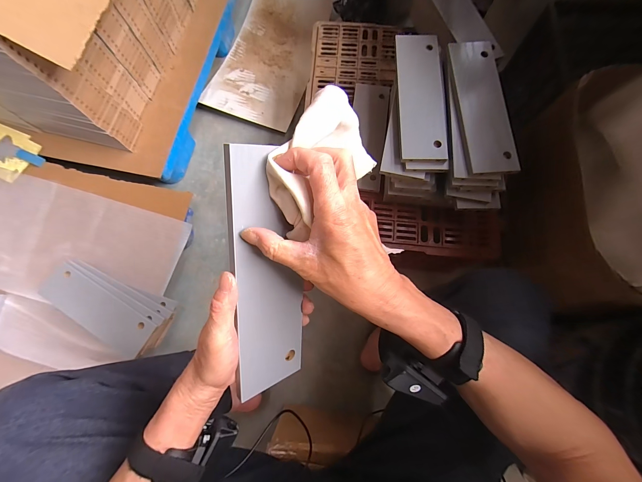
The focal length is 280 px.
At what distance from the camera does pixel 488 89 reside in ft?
1.677

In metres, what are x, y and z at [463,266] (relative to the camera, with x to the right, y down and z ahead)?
(0.375, 0.068, 0.743)

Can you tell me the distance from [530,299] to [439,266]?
0.462 metres

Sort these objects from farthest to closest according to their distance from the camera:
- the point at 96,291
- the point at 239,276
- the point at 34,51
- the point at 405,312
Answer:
the point at 96,291 > the point at 34,51 > the point at 239,276 > the point at 405,312

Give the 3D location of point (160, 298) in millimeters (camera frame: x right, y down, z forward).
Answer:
(-376, 134, 661)

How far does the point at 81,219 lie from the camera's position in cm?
70.1

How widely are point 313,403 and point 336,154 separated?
0.687m

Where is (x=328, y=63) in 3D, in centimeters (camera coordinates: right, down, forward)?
(1.7, -43.4, 69.1)

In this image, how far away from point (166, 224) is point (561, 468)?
77.7cm

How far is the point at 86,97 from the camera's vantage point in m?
0.599

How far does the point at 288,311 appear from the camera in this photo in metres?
0.326

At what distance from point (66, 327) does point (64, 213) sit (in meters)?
0.279

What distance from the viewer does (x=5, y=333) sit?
659 millimetres

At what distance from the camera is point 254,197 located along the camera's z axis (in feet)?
0.829

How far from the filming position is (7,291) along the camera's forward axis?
664mm

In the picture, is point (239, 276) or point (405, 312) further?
point (239, 276)

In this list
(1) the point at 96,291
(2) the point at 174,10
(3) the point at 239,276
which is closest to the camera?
(3) the point at 239,276

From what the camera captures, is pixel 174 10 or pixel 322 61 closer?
pixel 322 61

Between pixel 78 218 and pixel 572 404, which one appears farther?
pixel 78 218

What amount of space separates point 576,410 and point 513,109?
0.852m

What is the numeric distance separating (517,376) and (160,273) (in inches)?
28.24

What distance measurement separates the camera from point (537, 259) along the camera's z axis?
582mm

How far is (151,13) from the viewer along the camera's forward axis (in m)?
0.695
